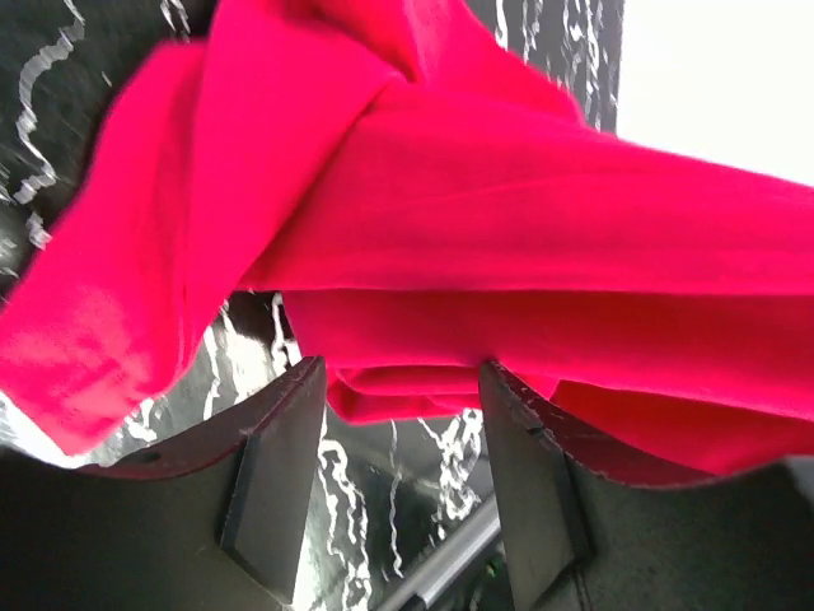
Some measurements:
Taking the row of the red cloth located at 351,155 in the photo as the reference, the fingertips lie below it.
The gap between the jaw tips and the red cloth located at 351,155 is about 0.079 m.
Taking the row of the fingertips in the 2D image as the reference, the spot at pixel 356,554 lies below it.
